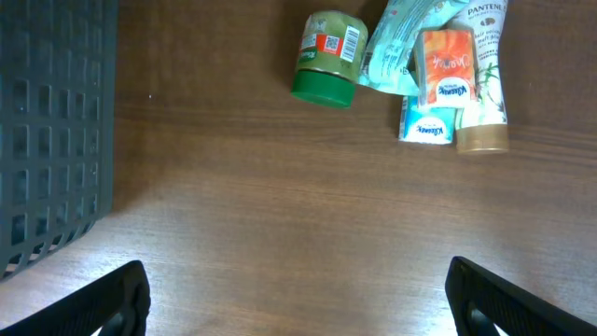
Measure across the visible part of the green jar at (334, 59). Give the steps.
Real span ≈ 6.3 cm
Opposite edges: (300, 51), (359, 65)
Span in pixels = √((359 − 300)² + (65 − 51)²) = 61 px
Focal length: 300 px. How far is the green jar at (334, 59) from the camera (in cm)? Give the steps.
Depth = focal length × real span / span in pixels = 300 × 6.3 / 61 = 31.0 cm
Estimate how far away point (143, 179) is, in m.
0.39
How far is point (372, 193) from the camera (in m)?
0.37
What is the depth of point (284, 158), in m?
0.37
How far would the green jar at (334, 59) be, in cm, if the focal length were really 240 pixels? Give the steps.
Depth = focal length × real span / span in pixels = 240 × 6.3 / 61 = 24.8 cm
